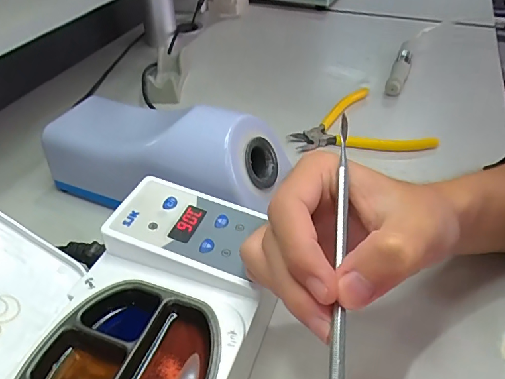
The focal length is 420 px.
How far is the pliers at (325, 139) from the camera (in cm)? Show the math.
Edges: (286, 138), (438, 139)
Actual span parallel to the image plane ≈ 17.4 cm
Apparent span = √((438 - 286)² + (139 - 138)²) = 152 px
Depth = focal length × actual span / apparent span = 420 × 17.4 / 152 = 48.1 cm
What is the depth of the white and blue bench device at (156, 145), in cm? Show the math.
Edges: (42, 146), (290, 168)
Actual span parallel to the image plane ≈ 21.0 cm
Apparent span = √((290 - 42)² + (168 - 146)²) = 249 px
Depth = focal length × actual span / apparent span = 420 × 21.0 / 249 = 35.4 cm
